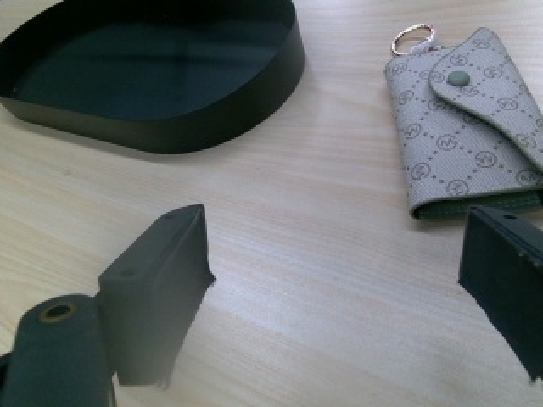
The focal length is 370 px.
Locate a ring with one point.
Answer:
(411, 36)

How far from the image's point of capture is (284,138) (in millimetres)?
222

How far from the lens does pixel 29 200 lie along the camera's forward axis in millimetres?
256

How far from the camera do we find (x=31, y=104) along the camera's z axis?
27.5 cm

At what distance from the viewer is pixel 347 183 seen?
0.19 meters

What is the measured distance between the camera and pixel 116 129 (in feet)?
0.80

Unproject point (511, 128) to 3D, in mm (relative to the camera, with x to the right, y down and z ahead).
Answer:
(101, -32, 147)

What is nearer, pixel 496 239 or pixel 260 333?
pixel 496 239

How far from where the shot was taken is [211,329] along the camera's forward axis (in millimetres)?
166

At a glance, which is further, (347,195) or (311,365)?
(347,195)

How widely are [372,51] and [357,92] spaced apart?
0.04m

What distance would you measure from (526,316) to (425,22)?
23.9 centimetres

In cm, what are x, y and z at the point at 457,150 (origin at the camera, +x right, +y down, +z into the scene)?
(8.2, -2.4, 15.6)

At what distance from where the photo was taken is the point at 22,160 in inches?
11.30

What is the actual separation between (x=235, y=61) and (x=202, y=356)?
0.21 m

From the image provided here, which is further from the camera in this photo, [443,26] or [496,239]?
[443,26]

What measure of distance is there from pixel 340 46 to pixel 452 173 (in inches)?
5.86

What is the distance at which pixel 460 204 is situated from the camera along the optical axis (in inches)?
6.10

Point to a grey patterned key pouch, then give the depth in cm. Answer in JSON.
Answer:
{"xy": [477, 119], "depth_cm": 16.0}
